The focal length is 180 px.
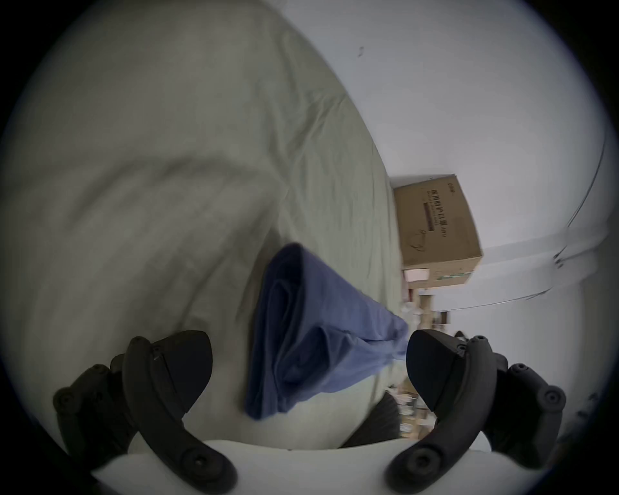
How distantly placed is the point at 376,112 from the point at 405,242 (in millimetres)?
757

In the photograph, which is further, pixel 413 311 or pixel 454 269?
pixel 413 311

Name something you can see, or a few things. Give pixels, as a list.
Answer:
- blue shirt (301, 334)

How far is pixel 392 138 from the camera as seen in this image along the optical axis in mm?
830

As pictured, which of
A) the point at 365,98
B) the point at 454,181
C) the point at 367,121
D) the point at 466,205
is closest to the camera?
the point at 365,98

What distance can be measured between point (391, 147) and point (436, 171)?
1.218ft

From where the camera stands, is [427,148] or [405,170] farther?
[405,170]

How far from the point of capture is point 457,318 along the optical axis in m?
2.315

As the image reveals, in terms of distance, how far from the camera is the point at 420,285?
3.730 feet

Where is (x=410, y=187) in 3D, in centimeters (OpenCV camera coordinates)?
(73.3, -44.2, 115.3)

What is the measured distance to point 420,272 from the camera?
941 millimetres

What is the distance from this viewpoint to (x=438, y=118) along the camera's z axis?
24.93 inches

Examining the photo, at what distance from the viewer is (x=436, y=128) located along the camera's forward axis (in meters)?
0.688

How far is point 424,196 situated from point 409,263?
0.496 m

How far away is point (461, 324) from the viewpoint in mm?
2229

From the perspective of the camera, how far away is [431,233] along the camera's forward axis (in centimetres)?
94.5

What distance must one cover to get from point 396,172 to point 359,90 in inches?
23.53

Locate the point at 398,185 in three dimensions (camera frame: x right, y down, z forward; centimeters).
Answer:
(63.3, -44.6, 115.9)
